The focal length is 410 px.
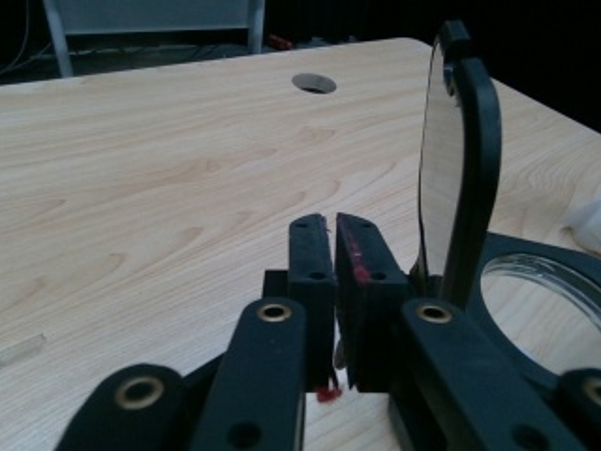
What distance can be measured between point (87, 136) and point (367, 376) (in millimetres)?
312

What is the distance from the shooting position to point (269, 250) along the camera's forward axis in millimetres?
258

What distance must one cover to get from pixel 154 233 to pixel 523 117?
0.42 meters

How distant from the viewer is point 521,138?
1.400ft

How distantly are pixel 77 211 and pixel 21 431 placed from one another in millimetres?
135

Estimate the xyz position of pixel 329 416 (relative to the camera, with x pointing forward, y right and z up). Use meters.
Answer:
(0.189, 0.013, -0.089)

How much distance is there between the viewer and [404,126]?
40.6 cm

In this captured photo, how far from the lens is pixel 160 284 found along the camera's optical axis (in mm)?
227

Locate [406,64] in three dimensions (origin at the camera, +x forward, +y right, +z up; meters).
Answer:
(0.529, 0.137, 0.208)

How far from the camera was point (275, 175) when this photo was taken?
316mm

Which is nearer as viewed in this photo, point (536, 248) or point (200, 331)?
point (536, 248)

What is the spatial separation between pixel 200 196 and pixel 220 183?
0.02 m

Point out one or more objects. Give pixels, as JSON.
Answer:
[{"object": "lid", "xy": [464, 160]}]

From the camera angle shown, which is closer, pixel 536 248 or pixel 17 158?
pixel 536 248

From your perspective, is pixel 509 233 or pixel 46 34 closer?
pixel 509 233

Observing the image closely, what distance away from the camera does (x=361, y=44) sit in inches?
21.95

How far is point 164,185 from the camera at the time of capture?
28.8 cm

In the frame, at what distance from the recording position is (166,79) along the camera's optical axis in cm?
40.0
